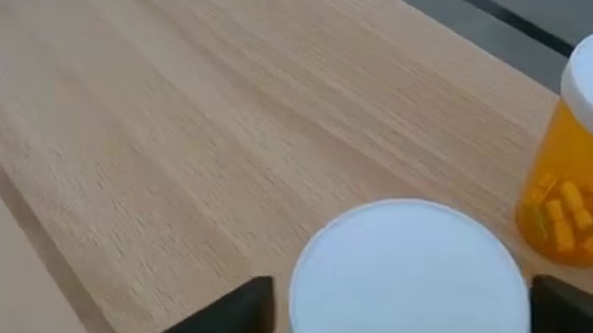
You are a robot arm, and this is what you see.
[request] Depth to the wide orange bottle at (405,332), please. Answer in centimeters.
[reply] Depth: 8.2 cm.
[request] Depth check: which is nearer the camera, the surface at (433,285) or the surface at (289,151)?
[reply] The surface at (433,285) is closest.
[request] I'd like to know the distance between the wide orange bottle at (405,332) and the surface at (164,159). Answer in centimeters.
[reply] Around 14.3 cm, point to point.
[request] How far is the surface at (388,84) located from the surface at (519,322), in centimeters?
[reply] It's about 15.2 cm.
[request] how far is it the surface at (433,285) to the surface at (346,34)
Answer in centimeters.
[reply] Straight line: 18.0 cm.
